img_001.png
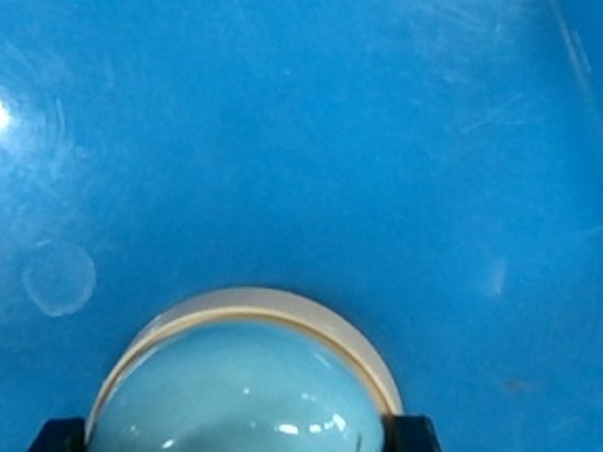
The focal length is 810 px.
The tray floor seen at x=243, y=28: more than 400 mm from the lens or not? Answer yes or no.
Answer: No.
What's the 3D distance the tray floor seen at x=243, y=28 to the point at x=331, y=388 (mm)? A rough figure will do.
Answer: 72
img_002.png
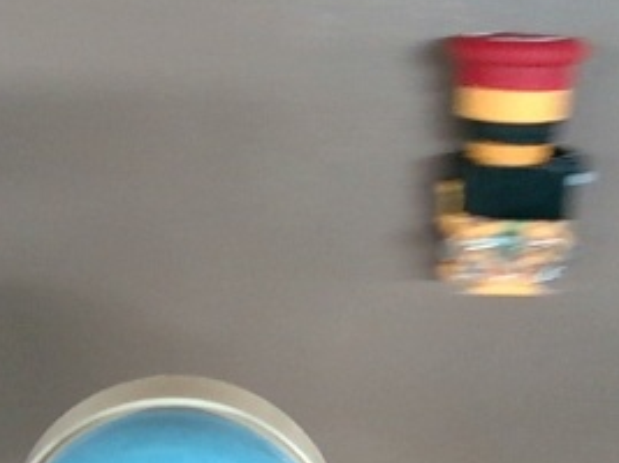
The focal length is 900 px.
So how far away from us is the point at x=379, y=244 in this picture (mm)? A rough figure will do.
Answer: 301
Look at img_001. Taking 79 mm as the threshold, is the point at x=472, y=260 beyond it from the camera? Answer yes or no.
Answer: Yes.
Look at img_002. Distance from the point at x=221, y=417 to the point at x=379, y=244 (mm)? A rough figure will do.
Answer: 154
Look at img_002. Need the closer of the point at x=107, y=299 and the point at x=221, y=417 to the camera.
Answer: point at x=221, y=417
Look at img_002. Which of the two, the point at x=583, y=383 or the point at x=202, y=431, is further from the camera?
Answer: point at x=583, y=383
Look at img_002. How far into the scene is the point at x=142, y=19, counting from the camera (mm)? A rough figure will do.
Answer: 280
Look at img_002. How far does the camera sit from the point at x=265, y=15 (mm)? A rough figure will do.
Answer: 283
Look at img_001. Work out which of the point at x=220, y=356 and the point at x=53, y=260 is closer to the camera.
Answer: point at x=220, y=356
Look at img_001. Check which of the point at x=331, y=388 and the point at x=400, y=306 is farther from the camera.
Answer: point at x=400, y=306
